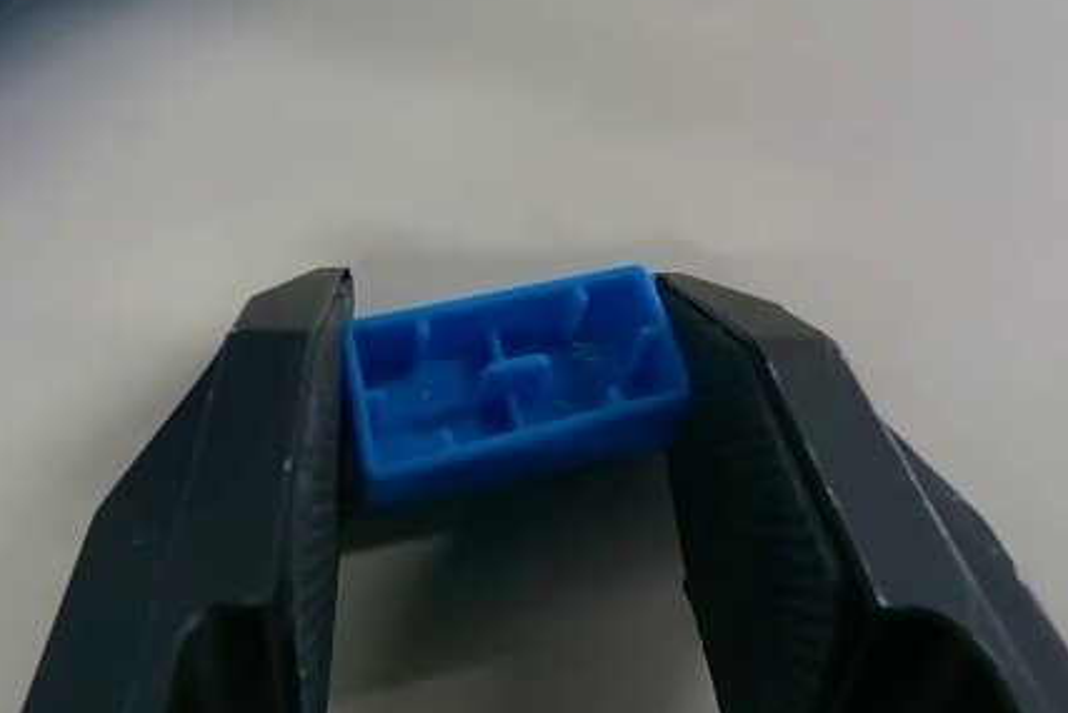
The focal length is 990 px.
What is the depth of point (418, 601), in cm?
9.2
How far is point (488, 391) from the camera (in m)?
0.094
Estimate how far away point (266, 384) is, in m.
0.080
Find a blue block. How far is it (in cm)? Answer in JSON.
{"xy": [536, 353], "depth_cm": 8.9}
